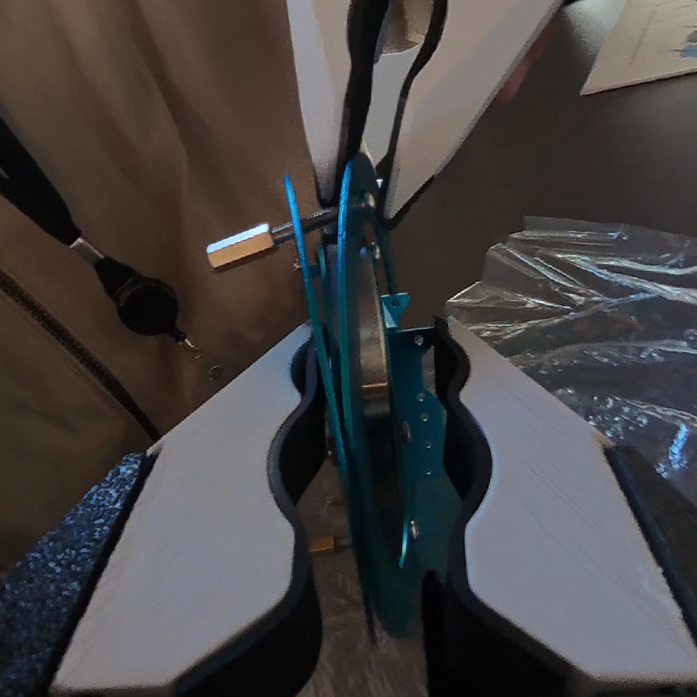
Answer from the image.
1. Need depth of the silver standoff near 239,250 from the camera. (in inches)
5.6
2. What's the camera depth reading for the spot at pixel 17,582 (inches)?
2.9
3. Compute the depth of the spot at pixel 179,633 in camera coordinates. (in inches)
2.6
4. What's the depth of the spot at pixel 242,95 in this frame (inches)?
14.1
5. What is the distance between the camera and the spot at pixel 235,151 (inches)?
14.0
6. Give the depth of the spot at pixel 688,407 relative to the camera. (in inches)
7.0
7. Say whether the spot at pixel 167,71 is located less than 5.7 inches from the camera that shot this. (yes/no)
No.
